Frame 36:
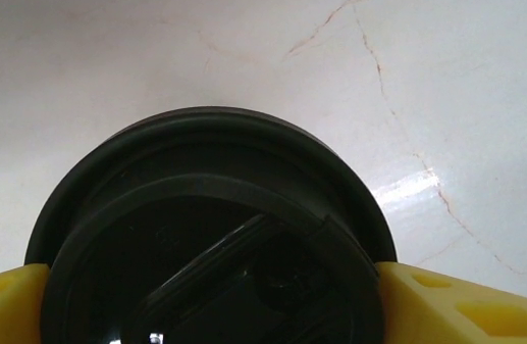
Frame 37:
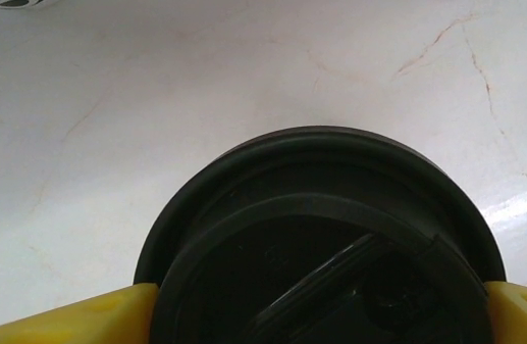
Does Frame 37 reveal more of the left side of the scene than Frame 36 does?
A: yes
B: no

A

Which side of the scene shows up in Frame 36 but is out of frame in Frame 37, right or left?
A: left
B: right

B

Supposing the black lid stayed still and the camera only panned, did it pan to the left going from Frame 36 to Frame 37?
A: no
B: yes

B

